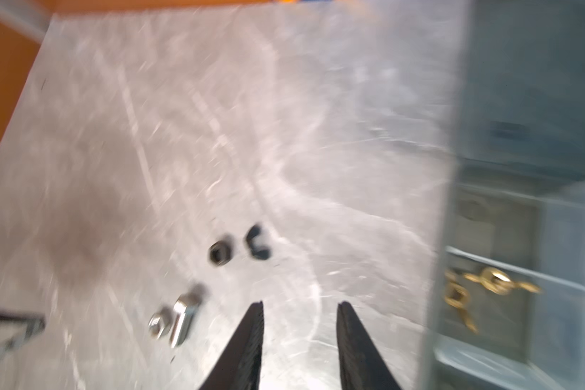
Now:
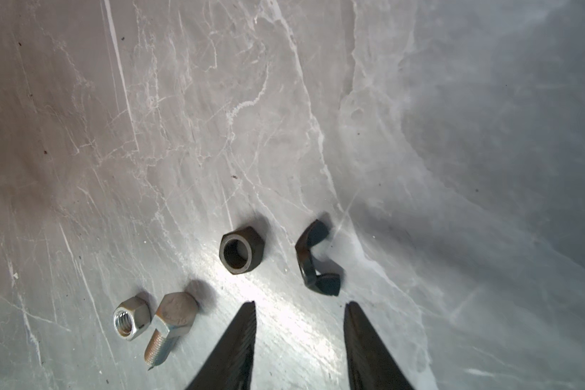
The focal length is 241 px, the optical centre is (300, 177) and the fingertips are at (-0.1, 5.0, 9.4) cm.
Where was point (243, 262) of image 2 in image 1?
[220, 260]
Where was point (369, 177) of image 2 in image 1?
[273, 199]
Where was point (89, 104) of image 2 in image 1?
[129, 206]
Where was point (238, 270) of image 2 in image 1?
[219, 264]
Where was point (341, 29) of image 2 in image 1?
[251, 143]
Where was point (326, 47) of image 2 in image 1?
[247, 150]
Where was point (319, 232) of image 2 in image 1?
[254, 230]
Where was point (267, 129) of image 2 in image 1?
[226, 191]
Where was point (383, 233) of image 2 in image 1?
[283, 222]
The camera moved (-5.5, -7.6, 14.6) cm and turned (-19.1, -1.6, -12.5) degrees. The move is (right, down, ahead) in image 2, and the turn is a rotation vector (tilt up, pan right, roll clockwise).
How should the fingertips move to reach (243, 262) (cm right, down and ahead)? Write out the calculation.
Match in image 1: (220, 260)
Lens distortion: small
With the camera's turn undone = (220, 260) rotated by (19.1, 1.6, 12.5) degrees = (224, 160)
Disparity in y = 160 − 262 = -102 px
Pixels from centre = 160 − 177 = -17 px
Depth = (focal length × move down − pixels from centre × move ahead) / disparity = (241 × (-7.6) − (-17) × 14.6) / (-102) = (-1831.6 − (-248.2)) / (-102) = -1583.4 / (-102) = 15.5 cm
Right of the camera ≈ -3.6 cm
Down from the camera ≈ 5.1 cm
From the fingertips = (right, down, depth) − fingertips = (-3.6, 5.1, 15.5) − (-0.1, 5.0, 9.4) = (-3.5, 0.1, 6.1) cm
If I closed now, would that point be between the fingertips? no
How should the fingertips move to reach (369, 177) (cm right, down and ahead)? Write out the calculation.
Match in image 1: (273, 199)
Lens distortion: small
With the camera's turn undone = (273, 199) rotated by (19.1, 1.6, 12.5) degrees = (284, 112)
Disparity in x = 284 − 369 = -85 px
Pixels from centre = 284 − 300 = -16 px
Depth = (focal length × move right − pixels from centre × move ahead) / disparity = (241 × (-5.5) − (-16) × 14.6) / (-85) = (-1325.5 − (-233.6)) / (-85) = -1091.9 / (-85) = 12.8 cm
Right of the camera = (x − centre x) × depth / focal length = (369 − 300) × 12.8 / 241 = 3.7 cm
Down from the camera = (y − centre y) × depth / focal length = (177 − 177) × 12.8 / 241 = 0.0 cm
From the fingertips = (right, down, depth) − fingertips = (3.7, 0.0, 12.8) − (-0.1, 5.0, 9.4) = (3.8, -5.0, 3.4) cm
If I closed now, would that point be between the fingertips? no
